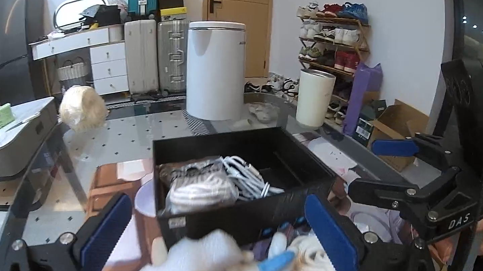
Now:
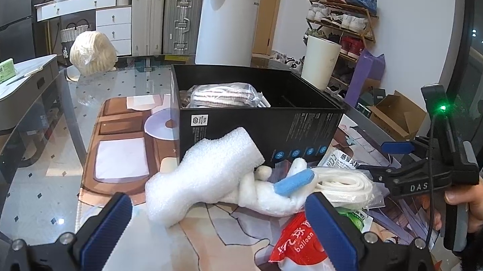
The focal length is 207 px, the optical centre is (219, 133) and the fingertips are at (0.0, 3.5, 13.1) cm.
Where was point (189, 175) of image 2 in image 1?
out of view
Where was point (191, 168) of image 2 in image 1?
[176, 266]
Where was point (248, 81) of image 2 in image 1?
[234, 150]
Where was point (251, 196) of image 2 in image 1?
out of view
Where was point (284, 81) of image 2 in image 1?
[274, 141]
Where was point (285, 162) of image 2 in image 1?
[272, 237]
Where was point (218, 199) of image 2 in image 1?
out of view
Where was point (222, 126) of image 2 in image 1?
[202, 223]
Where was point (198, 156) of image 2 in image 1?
[181, 256]
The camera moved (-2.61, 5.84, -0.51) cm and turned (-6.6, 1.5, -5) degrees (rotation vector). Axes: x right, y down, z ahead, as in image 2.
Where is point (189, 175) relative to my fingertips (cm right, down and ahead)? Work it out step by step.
Match in image 1: out of view, so can't triangulate
Depth ≈ 13.9 cm
Right of the camera = (x - centre x) × depth / focal length = (189 - 219) × 13.9 / 207 = -2.0 cm
Down from the camera = (y - centre y) × depth / focal length = (175 - 133) × 13.9 / 207 = 2.8 cm
From the fingertips = (right, down, depth) - fingertips = (-2.0, 2.8, 13.9) - (0.0, 3.5, 13.1) = (-2.0, -0.7, 0.8) cm
Between the fingers? maybe
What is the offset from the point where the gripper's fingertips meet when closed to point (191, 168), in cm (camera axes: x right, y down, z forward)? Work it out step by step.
Match in image 1: (176, 266)
Lens distortion: too large to triangulate
Depth ≈ 14.1 cm
Right of the camera = (x - centre x) × depth / focal length = (191 - 219) × 14.1 / 207 = -1.9 cm
Down from the camera = (y - centre y) × depth / focal length = (168 - 133) × 14.1 / 207 = 2.4 cm
From the fingertips = (right, down, depth) - fingertips = (-1.9, 2.4, 14.1) - (0.0, 3.5, 13.1) = (-1.9, -1.1, 1.0) cm
Between the fingers? maybe
